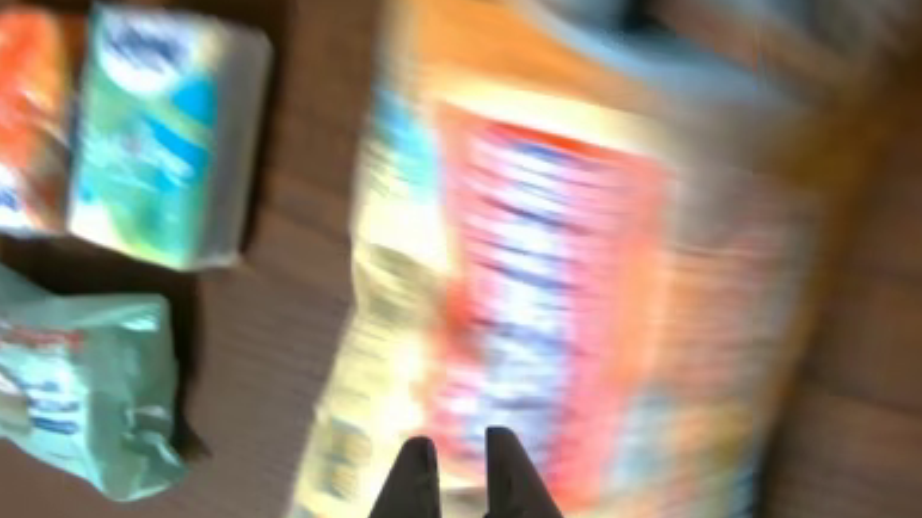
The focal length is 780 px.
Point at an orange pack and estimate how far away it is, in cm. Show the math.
Location: (3, 48)
Opposite edges: (8, 10), (8, 230)
Size in the image = 230 − 10 = 220 px
Actual size ≈ 7.3 cm
Depth = focal length × actual size / size in the image = 780 × 7.3 / 220 = 25.9 cm
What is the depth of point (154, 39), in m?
0.23
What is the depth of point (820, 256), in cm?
18.6
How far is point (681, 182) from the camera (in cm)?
17.2
